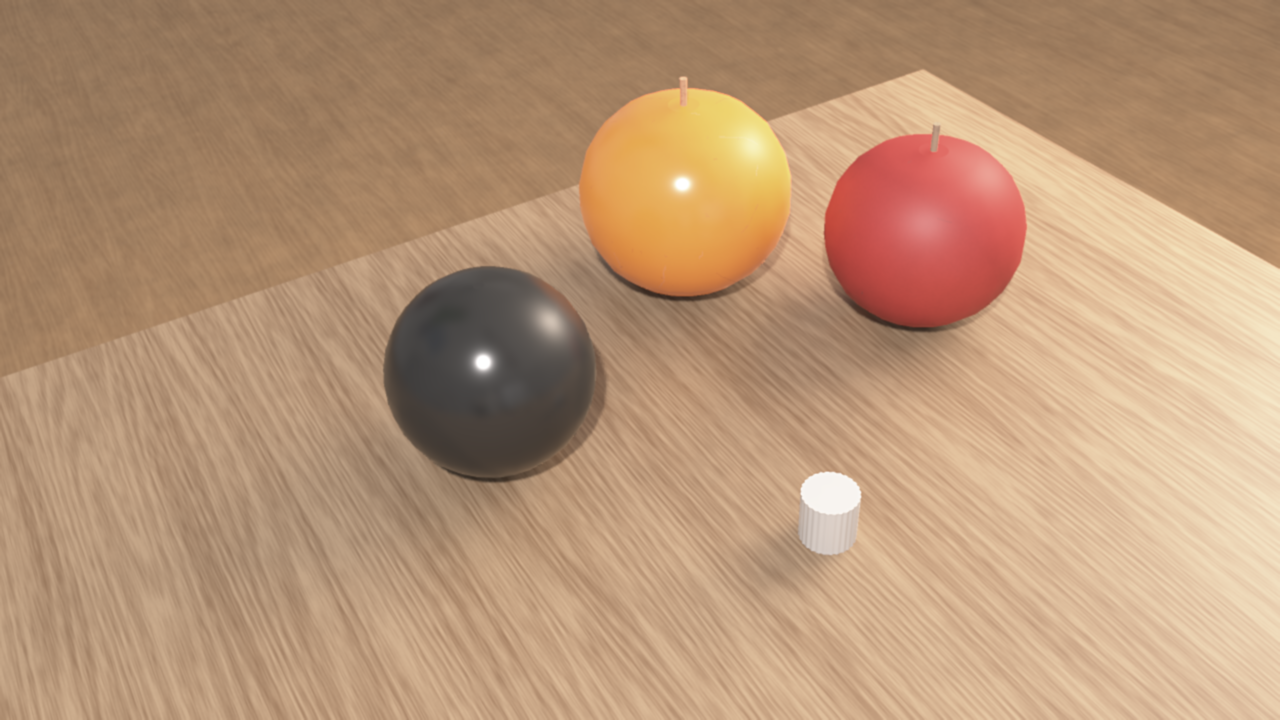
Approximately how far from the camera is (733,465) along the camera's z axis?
1.341ft

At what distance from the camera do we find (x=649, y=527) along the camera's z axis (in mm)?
389

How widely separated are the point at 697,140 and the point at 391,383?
138 millimetres

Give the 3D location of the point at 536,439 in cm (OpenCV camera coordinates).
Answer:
(-3.1, 2.4, 37.6)

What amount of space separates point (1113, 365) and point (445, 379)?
0.772ft

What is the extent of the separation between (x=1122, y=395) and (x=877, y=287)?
0.09m

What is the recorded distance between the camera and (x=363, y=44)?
88.28 inches

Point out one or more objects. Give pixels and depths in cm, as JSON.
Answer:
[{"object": "ball", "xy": [489, 371], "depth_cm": 36.4}]

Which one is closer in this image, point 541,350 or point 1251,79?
point 541,350

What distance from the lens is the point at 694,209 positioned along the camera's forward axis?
17.05 inches

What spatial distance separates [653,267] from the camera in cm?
44.8

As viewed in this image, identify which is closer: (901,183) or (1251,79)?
(901,183)

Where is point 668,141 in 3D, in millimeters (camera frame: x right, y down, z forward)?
(10, -76, 436)

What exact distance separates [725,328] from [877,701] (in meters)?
0.17

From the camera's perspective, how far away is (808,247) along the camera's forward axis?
50.4 centimetres

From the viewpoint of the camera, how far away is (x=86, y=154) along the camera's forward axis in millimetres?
1966

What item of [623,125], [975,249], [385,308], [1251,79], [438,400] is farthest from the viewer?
[1251,79]

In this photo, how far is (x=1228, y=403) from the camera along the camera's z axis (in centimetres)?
42.4
